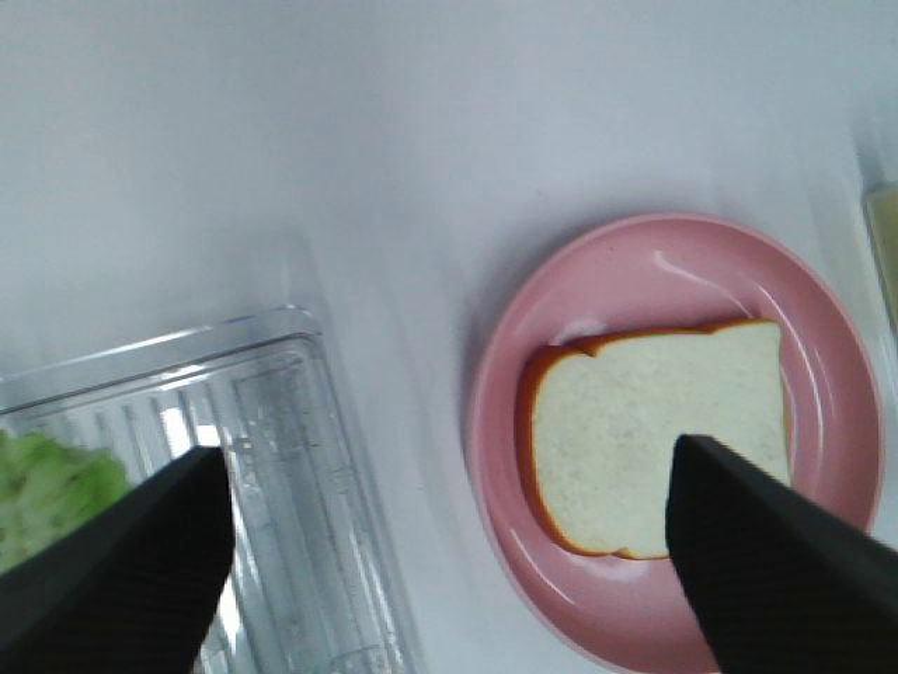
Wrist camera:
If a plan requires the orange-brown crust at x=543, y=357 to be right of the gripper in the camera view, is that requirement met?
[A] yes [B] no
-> [A]
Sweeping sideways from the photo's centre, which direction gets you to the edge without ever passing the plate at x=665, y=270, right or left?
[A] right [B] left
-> [B]
